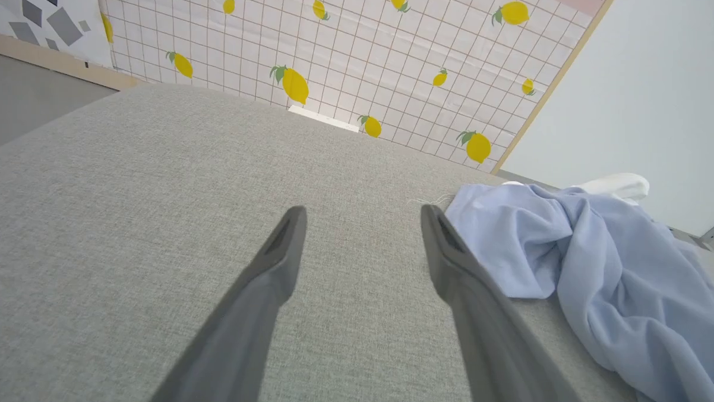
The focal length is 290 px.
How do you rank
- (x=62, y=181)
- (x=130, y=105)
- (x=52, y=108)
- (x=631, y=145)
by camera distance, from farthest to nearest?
(x=631, y=145)
(x=52, y=108)
(x=130, y=105)
(x=62, y=181)

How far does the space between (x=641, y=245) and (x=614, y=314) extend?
0.079 meters

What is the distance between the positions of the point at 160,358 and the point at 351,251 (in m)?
0.130

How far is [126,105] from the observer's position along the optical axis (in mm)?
300

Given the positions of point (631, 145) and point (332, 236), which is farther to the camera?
point (631, 145)

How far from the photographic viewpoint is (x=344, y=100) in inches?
33.72

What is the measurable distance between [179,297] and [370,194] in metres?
0.175

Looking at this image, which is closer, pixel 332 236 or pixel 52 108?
pixel 332 236

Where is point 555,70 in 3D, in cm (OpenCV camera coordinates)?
(53.0, -34.8, 75.1)

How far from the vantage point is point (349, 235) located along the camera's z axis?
231mm

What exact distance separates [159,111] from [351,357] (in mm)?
310

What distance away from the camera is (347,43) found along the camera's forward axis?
2.487ft

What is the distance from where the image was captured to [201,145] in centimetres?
26.9

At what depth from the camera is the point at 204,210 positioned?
209 millimetres

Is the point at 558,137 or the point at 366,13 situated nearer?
the point at 366,13

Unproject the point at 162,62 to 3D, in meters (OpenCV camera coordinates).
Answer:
(-0.587, -0.420, 0.837)

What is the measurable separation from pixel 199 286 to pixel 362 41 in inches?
29.95

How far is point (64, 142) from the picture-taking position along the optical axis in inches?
9.17

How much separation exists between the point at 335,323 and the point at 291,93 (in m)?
0.813

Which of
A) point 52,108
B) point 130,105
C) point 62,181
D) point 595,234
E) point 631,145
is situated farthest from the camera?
point 631,145

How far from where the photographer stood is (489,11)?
2.246 feet

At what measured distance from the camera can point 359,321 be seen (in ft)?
0.591

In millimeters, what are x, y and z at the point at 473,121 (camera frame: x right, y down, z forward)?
(347, -238, 858)
